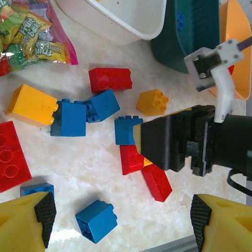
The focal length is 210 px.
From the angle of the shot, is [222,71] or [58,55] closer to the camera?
[222,71]

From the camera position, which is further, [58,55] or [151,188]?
[151,188]

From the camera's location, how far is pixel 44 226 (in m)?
0.083

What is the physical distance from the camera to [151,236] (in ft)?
1.179

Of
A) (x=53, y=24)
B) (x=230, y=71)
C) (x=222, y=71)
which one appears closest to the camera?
(x=222, y=71)

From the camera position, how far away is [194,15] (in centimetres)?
48.4

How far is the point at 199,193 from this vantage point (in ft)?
1.556

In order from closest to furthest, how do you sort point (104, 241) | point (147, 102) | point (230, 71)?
point (104, 241) < point (147, 102) < point (230, 71)

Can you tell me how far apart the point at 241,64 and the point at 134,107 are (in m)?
0.415

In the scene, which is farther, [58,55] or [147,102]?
[147,102]

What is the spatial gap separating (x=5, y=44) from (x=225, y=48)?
0.676 feet

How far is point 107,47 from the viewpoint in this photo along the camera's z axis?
321mm

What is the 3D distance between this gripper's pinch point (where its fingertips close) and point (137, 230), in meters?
0.282

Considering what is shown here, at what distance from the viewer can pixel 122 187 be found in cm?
32.2

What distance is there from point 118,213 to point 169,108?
223 millimetres

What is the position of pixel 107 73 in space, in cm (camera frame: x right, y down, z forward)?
(-2.6, -7.4, 29.4)

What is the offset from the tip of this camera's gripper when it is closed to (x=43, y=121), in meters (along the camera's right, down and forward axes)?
(-0.086, -0.040, 0.123)

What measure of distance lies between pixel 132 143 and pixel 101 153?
48mm

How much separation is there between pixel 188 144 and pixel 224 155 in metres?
0.038

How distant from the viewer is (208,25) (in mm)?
461

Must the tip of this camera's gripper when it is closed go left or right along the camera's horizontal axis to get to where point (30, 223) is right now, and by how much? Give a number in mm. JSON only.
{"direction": "left", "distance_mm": 32}

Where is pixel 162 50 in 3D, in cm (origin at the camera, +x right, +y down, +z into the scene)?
(6.4, -13.6, 37.1)

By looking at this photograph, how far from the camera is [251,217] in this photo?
0.071 metres

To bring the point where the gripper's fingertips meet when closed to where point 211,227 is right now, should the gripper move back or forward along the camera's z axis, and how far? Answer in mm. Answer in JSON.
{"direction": "back", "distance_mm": 18}

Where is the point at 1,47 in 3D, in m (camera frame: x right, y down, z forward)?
(-0.114, -0.072, 0.185)

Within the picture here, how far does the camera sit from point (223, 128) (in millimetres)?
205

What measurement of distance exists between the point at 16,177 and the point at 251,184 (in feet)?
2.561
